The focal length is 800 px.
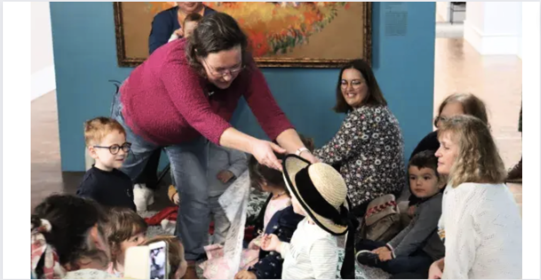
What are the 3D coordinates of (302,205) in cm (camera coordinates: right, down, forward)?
(10, 20, 240)

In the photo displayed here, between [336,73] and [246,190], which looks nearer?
[246,190]

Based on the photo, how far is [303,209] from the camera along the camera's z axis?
241 centimetres

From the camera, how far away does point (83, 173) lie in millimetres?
4027

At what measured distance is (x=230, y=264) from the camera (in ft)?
9.91

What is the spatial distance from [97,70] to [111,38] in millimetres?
193

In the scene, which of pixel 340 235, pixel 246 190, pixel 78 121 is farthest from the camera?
pixel 78 121

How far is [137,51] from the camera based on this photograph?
13.3 ft

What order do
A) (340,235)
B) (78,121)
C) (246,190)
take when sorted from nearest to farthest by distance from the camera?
1. (340,235)
2. (246,190)
3. (78,121)

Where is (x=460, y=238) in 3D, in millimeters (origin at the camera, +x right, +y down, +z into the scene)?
(633, 328, 2672)

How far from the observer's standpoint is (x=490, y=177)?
2688 millimetres

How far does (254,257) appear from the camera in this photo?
2971 mm

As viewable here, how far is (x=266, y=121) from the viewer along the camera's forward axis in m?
2.84

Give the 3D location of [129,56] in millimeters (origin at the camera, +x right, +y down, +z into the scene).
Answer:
(-709, -422, 4035)

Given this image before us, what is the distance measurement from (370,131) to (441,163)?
0.52 meters

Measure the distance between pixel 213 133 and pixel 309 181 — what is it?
0.39 m

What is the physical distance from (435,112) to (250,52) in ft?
10.7

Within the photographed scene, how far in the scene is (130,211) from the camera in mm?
2787

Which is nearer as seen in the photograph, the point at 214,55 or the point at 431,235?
the point at 214,55

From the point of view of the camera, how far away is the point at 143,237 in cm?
281

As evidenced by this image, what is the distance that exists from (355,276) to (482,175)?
736 mm

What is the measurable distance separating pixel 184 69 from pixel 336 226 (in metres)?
0.72
